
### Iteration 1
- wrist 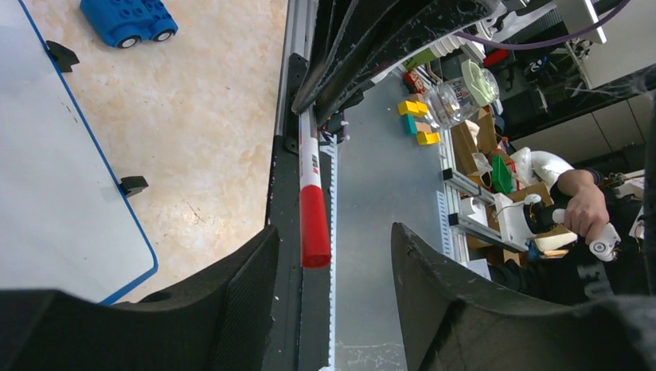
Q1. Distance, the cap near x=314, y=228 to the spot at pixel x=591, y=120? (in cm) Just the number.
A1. 496

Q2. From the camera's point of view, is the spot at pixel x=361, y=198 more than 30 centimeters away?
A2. Yes.

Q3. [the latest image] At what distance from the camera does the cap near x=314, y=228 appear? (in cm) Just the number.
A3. 14


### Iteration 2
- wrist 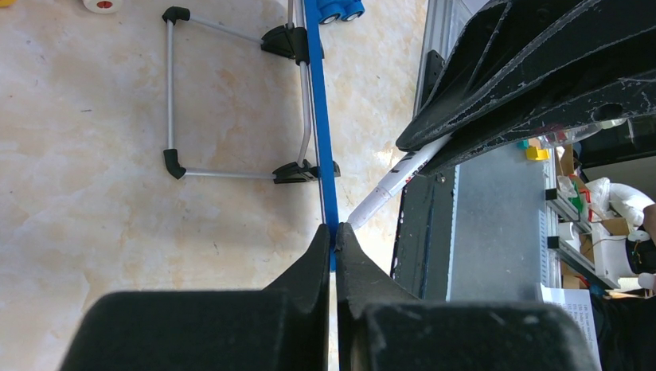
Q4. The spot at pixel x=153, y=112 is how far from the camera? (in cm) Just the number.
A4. 29

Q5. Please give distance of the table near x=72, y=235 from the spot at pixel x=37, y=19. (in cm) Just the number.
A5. 16

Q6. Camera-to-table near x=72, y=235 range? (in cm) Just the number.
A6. 24


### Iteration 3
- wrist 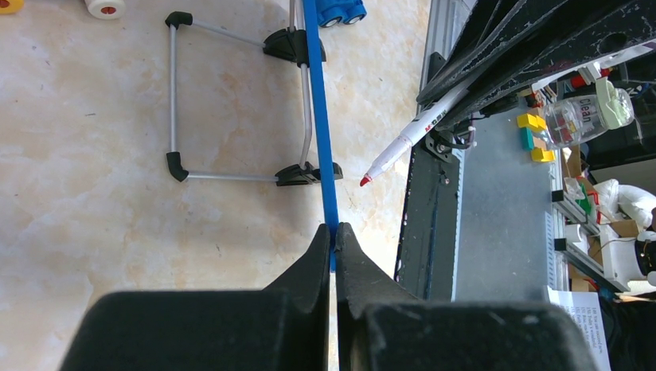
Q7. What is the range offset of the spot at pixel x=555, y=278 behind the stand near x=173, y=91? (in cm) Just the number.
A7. 44

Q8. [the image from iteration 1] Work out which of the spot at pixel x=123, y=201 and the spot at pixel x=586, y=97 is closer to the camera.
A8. spot at pixel x=123, y=201

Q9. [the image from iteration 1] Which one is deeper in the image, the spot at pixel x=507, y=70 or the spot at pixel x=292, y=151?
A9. spot at pixel x=507, y=70

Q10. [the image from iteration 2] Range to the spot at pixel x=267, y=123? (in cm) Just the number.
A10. 36

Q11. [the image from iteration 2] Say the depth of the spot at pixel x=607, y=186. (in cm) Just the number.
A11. 281

